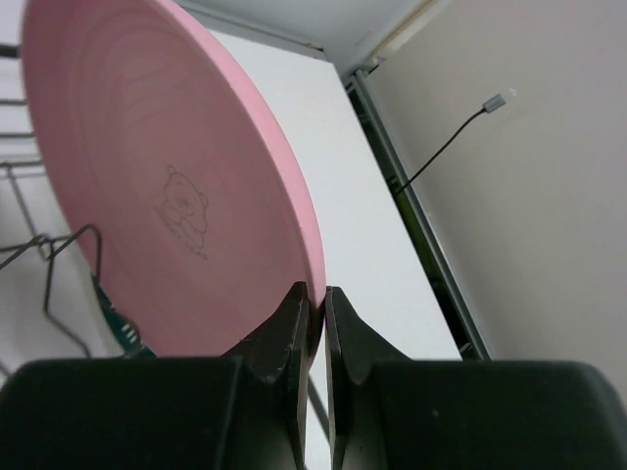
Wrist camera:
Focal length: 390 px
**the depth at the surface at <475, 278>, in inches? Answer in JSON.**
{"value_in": 31.2}

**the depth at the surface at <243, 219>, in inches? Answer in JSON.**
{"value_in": 6.6}

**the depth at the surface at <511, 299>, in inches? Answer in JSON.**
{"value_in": 29.7}

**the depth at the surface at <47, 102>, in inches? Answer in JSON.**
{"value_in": 7.6}

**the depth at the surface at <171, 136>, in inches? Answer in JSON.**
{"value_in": 6.6}

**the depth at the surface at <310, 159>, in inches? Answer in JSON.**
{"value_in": 21.0}

